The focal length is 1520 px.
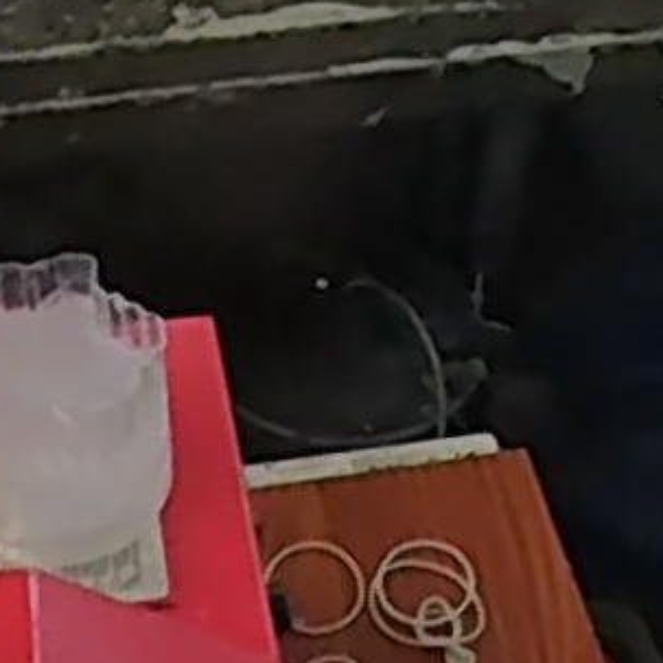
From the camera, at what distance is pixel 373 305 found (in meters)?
1.293

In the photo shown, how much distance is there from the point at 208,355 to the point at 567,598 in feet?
0.808

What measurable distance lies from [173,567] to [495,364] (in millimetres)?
871

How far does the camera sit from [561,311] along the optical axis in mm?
1378

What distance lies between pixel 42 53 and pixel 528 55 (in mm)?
282

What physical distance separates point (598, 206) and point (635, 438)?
0.668 ft

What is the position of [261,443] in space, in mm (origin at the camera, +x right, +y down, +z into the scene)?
(-59, 94, 1293)

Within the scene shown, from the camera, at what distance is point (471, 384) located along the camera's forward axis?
1.294 metres

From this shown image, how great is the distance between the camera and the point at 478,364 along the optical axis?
1.328 m

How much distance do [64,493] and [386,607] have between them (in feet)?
0.907

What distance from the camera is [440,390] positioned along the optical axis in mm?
1272

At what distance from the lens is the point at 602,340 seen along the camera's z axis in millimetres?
1348

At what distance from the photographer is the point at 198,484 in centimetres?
52.6

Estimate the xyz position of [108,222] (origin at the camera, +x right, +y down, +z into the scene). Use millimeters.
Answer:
(-206, -101, 1399)

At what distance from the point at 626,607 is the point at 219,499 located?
93.1 centimetres

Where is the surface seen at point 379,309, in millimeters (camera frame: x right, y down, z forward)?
(41, -19, 1292)

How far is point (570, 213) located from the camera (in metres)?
1.345

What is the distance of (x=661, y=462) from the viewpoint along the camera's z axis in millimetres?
1300
